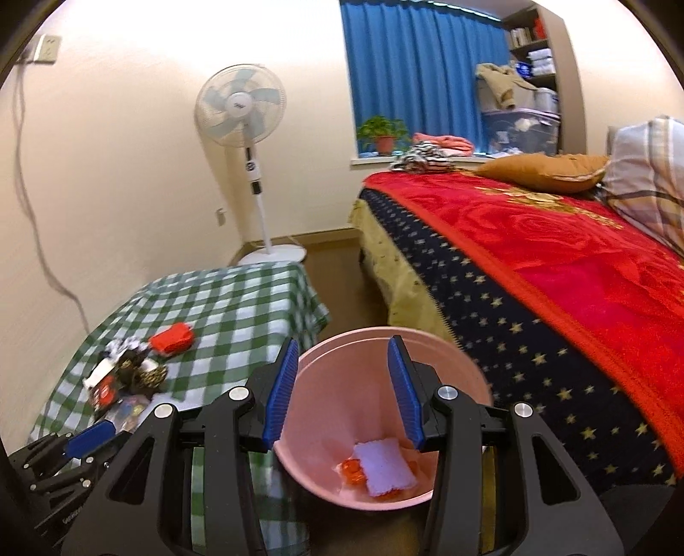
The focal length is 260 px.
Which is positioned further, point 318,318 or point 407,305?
point 318,318

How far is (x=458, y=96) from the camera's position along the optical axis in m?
1.741

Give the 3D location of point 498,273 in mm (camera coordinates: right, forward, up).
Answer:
(163, 239, 7)

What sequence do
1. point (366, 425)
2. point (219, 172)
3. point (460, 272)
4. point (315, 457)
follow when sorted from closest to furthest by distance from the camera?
point (460, 272) → point (315, 457) → point (366, 425) → point (219, 172)

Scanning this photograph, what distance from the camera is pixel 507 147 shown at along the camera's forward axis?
5.533 feet

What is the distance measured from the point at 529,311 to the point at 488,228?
167 mm

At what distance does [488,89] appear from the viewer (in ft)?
4.965

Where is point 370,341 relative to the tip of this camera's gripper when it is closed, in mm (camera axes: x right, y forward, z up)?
(40, 238, -50)

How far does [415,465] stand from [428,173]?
2.872ft

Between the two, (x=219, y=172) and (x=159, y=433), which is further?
(x=219, y=172)

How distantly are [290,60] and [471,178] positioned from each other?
1.224m

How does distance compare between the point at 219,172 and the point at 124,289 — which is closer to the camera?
the point at 124,289

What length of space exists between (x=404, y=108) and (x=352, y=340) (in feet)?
7.145

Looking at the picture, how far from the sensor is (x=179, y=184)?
0.845 metres

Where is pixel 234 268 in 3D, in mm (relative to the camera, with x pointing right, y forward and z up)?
(-247, 574, 28)

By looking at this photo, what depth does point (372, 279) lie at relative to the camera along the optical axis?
1.227 meters

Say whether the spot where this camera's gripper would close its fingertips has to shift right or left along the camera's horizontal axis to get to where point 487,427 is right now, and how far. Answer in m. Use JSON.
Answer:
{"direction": "right", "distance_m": 0.042}

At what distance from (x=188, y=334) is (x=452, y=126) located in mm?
2424

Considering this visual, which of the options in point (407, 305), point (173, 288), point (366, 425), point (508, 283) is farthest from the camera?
point (173, 288)

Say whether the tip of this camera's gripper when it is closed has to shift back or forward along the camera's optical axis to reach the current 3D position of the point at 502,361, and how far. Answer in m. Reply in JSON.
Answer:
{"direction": "forward", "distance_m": 0.088}

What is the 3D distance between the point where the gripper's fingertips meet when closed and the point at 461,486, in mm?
93

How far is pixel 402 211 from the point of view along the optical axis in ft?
1.748

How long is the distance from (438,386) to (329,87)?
162.1 cm

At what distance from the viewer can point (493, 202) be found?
411 millimetres

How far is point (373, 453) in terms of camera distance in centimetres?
39.2

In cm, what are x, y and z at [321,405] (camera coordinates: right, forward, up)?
(-2.9, 35.1, -18.1)

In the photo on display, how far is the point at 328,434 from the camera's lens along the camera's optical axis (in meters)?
0.373
